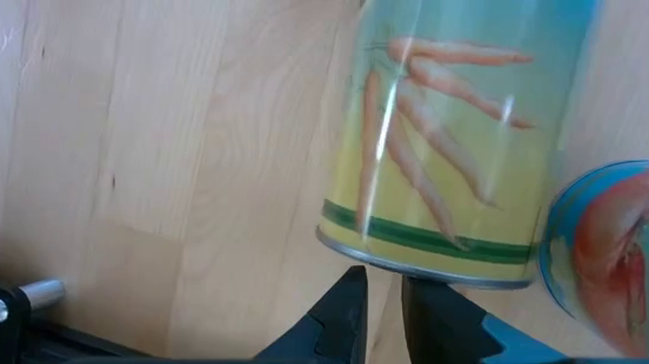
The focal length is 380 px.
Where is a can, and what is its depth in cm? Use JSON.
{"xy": [462, 78], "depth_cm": 8.3}
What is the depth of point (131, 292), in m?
0.179
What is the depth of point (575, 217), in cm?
12.0
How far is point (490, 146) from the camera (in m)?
0.085
